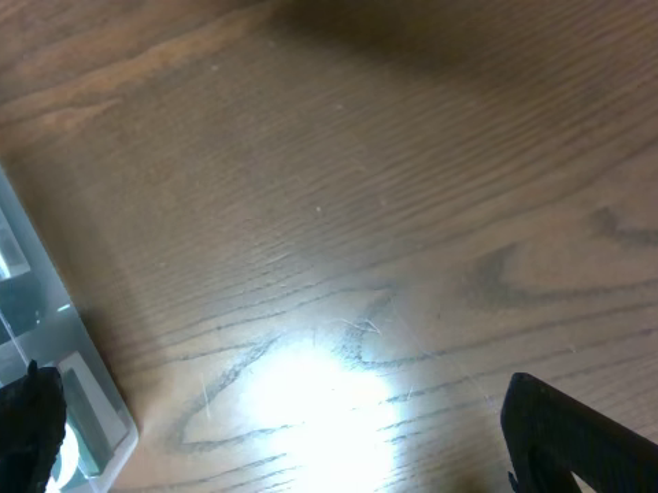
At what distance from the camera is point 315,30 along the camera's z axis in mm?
262

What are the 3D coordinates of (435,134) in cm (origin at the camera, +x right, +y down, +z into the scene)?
(6.2, -6.7, 27.2)

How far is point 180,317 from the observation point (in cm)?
29.0

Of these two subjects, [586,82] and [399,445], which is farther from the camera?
[399,445]

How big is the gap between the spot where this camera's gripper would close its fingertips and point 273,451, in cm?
23.8

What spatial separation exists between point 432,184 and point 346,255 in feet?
0.222

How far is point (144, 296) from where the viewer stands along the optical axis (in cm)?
28.8

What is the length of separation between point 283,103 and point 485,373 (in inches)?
8.38

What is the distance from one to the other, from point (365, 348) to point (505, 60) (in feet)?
0.629

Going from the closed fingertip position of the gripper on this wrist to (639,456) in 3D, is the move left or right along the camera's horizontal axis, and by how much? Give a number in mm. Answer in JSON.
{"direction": "right", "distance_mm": 54}

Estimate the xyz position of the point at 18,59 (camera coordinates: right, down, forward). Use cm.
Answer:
(-19.9, -12.0, 26.3)

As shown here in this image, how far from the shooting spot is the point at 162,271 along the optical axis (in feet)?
0.936

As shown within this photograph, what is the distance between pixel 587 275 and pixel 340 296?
149 mm

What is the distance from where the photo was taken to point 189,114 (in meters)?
0.270

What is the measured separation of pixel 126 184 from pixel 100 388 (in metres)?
0.140

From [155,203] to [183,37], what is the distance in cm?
10.4

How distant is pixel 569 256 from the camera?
28.4cm

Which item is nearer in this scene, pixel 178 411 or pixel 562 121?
pixel 562 121

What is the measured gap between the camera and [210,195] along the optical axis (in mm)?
277

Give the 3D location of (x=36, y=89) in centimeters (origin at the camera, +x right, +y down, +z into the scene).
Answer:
(-18.9, -10.2, 26.6)

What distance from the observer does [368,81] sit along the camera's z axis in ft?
0.878

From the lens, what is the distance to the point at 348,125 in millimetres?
271

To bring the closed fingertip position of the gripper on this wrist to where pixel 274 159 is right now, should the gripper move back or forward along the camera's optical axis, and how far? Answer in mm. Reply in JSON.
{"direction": "forward", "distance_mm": 180}

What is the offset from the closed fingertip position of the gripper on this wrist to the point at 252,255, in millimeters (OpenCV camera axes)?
(-39, -29, 189)
